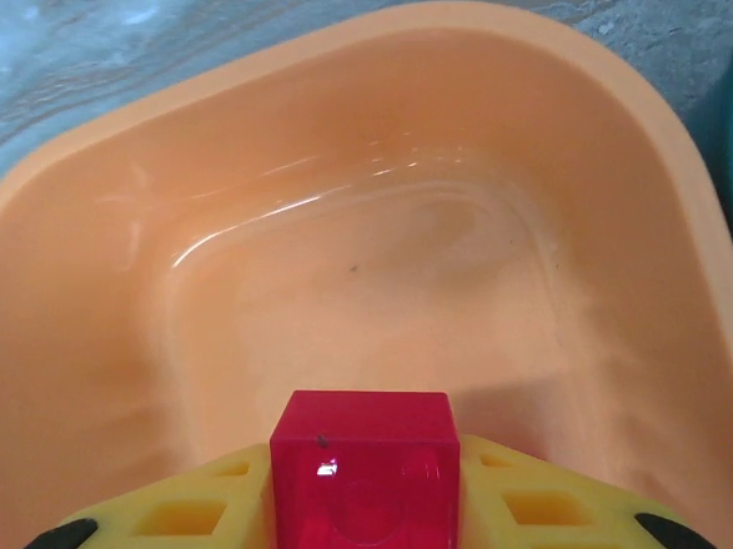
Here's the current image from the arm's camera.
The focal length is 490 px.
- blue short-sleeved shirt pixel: Not in frame.
- farther target (the point at <205, 281>, the point at <74, 448>): The point at <205, 281>.
- orange tub in frame: True.
